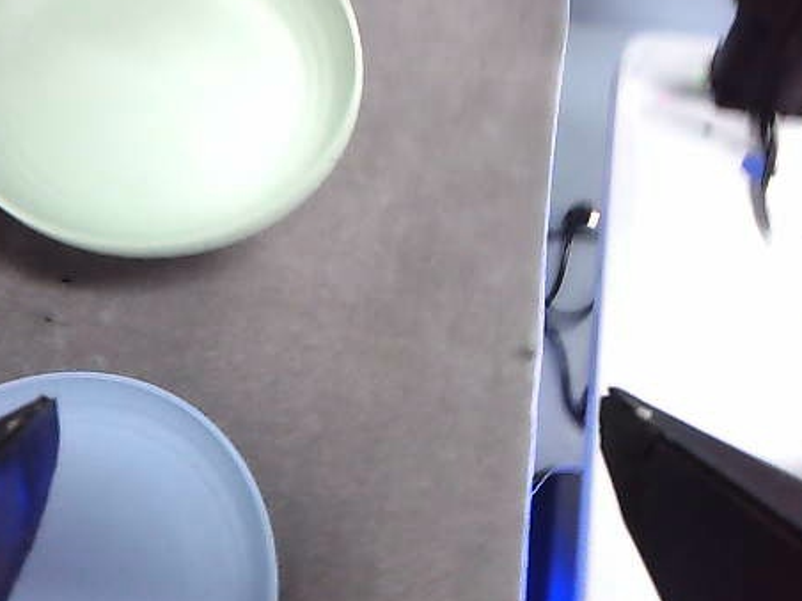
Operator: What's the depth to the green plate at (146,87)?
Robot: 42.2 centimeters.
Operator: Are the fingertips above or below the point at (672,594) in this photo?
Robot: Above.
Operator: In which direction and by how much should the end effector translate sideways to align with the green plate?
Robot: Left by 9.7 centimeters.
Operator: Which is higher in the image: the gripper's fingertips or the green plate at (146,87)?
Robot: The green plate at (146,87).
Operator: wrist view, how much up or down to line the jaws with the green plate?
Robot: Up by 0.7 centimeters.
